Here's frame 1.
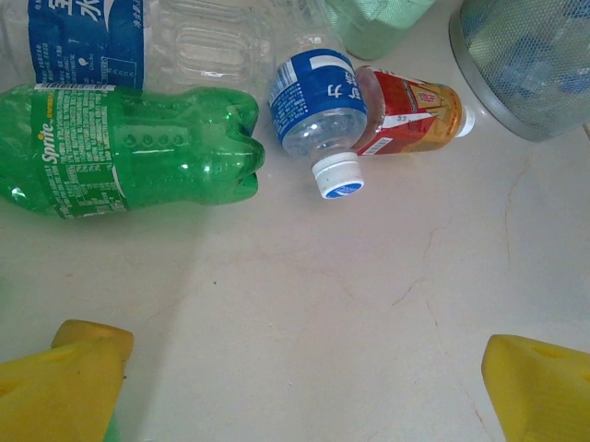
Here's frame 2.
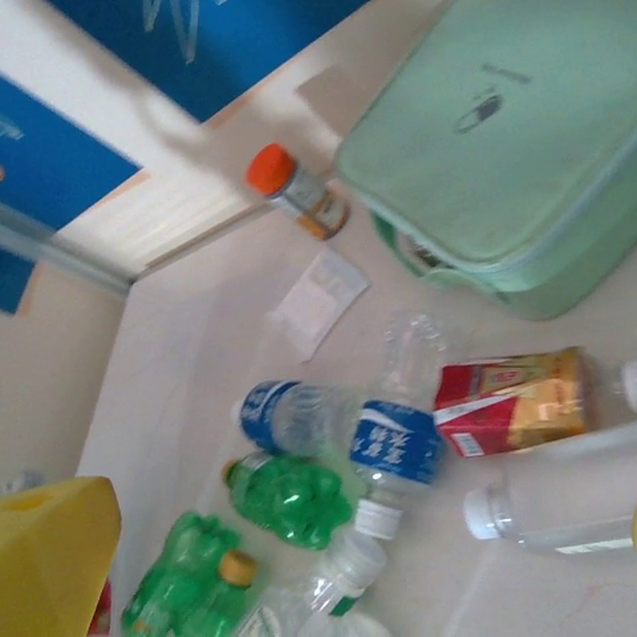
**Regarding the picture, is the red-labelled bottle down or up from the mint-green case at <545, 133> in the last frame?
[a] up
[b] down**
[b] down

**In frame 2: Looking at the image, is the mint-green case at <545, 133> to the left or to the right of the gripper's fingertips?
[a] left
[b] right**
[b] right

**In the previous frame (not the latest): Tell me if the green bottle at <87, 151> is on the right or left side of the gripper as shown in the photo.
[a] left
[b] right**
[a] left

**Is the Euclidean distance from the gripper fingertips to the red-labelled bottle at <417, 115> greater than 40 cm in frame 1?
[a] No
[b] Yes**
[a] No

